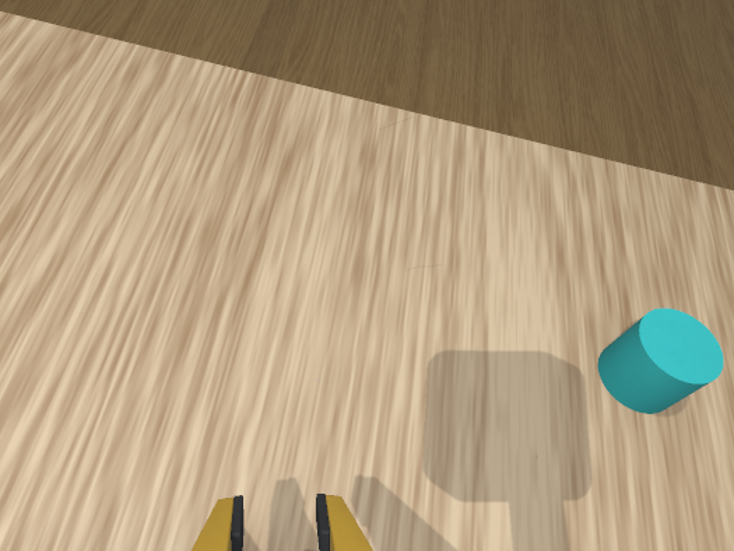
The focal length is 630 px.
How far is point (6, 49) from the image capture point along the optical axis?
28.8 centimetres

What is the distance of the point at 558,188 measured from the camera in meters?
0.320

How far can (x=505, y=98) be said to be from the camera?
1.738 m

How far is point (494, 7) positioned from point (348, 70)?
0.592 metres

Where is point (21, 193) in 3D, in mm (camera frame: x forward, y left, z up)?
(244, 142, 34)

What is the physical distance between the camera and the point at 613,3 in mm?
2135

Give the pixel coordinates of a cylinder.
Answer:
(660, 361)

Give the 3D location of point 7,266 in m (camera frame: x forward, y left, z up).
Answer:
(0.224, 0.137, 0.004)

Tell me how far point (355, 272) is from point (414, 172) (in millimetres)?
68

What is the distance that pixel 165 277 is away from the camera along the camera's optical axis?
9.40 inches

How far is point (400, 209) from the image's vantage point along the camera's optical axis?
28.8 centimetres

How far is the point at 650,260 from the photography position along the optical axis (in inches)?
12.03

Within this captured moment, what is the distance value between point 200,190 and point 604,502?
0.644 feet

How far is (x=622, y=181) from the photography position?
333 millimetres
